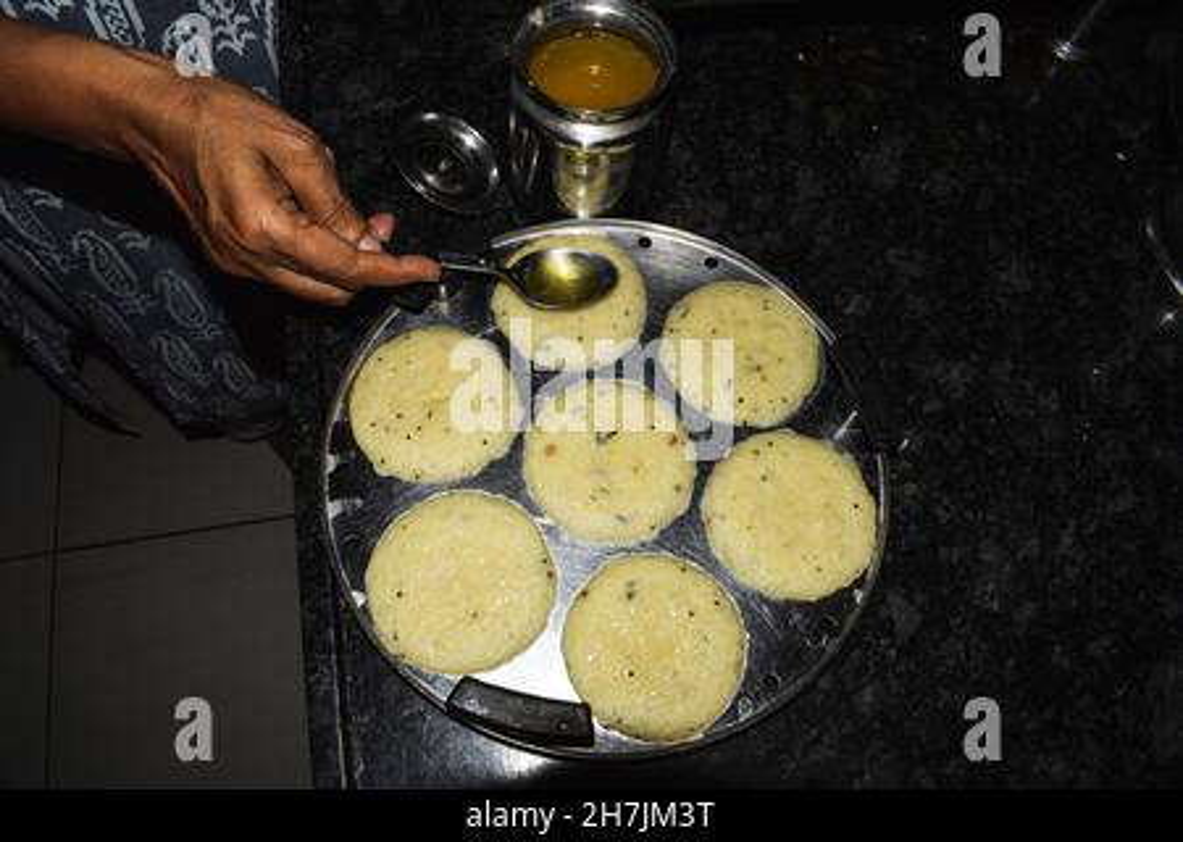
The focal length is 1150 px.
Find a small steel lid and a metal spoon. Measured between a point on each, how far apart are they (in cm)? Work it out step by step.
Small steel lid: pixel (448, 161), depth: about 56.7 cm
Metal spoon: pixel (545, 277), depth: about 53.9 cm
Difference across the image: about 7.8 cm
Depth difference = 56.7 - 53.9 = 2.8 cm
Total distance = sqrt(difference across the image^2 + depth difference^2) = sqrt(7.8^2 + 2.8^2) = 8.3 cm
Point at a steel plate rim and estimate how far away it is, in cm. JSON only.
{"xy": [655, 745], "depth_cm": 48.0}
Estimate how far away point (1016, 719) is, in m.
0.51
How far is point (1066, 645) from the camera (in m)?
0.52
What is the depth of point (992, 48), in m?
0.64
